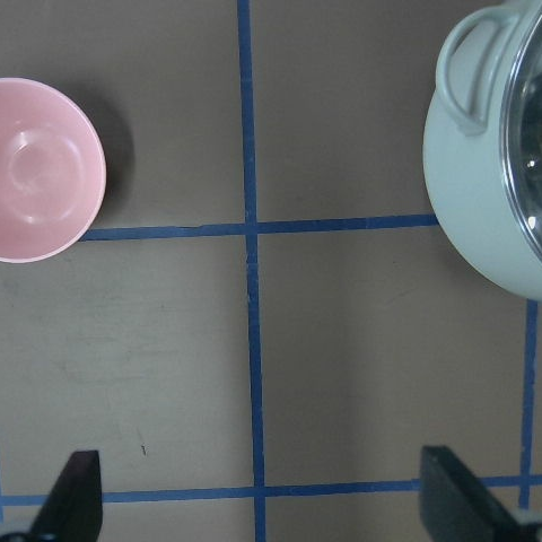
Q: For this image, determine the depth of the pot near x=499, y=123.
A: 11.9in
Q: Give the straight-line distance between the lid and the tool tip.
A: 14.3in
Q: Would the jaws have to travel up or down in the wrist-cam image to be aimed directly at the pot?
A: up
Q: For alignment with the pot, is a rightward move of the end effector required?
A: yes
